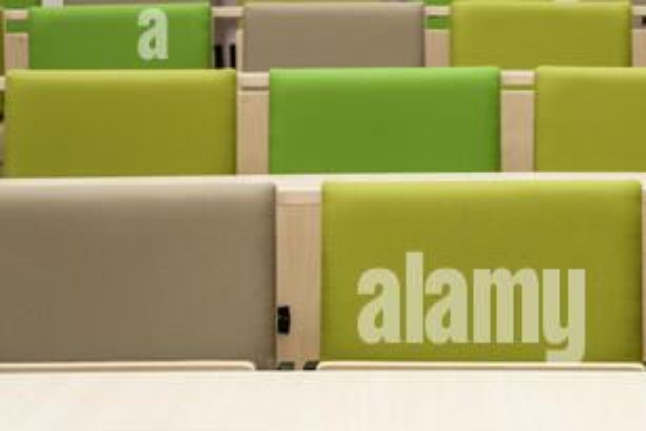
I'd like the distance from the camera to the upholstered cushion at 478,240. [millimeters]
2556 millimeters

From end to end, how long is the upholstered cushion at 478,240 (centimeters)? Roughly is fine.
47 centimeters

